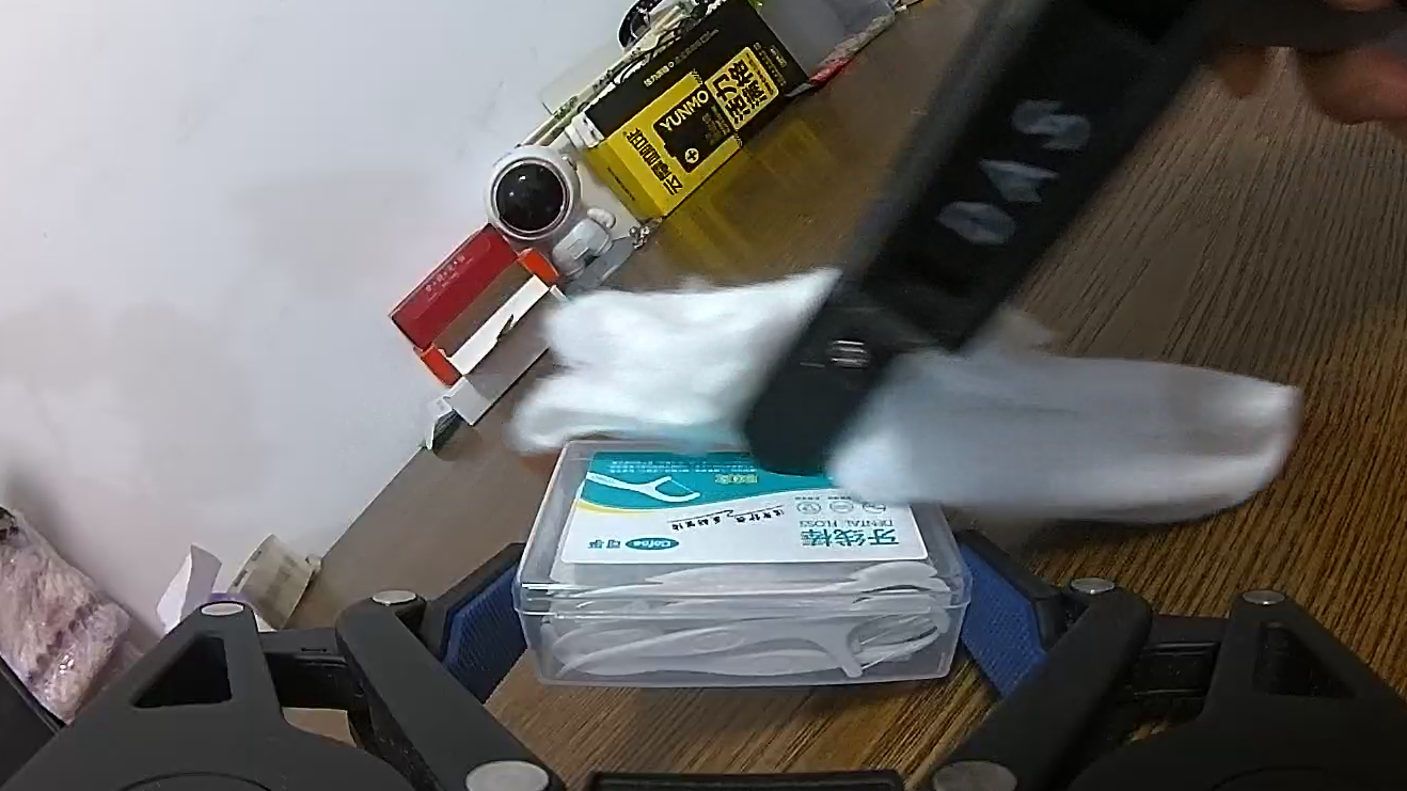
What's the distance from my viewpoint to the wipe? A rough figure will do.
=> 136 mm.
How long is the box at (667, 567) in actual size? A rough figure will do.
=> 72 mm.
